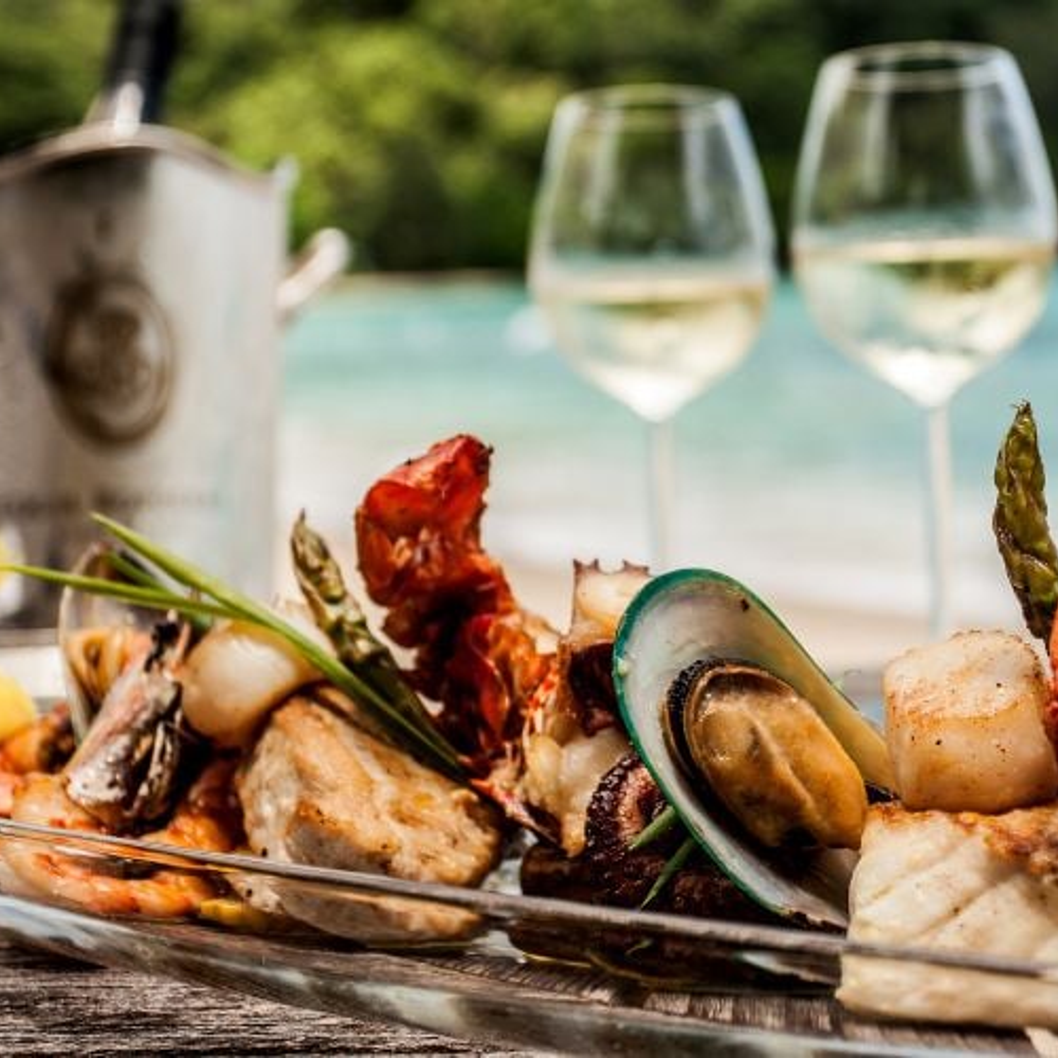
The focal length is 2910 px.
| width of the open mussel shell at (x=731, y=676) | 4.1 centimeters |
| farther object (the metal ice bucket at (x=79, y=341) | the open mussel shell at (x=731, y=676)) | the metal ice bucket |
| approx. length of the open mussel shell at (x=731, y=676) | 7.8 centimeters |
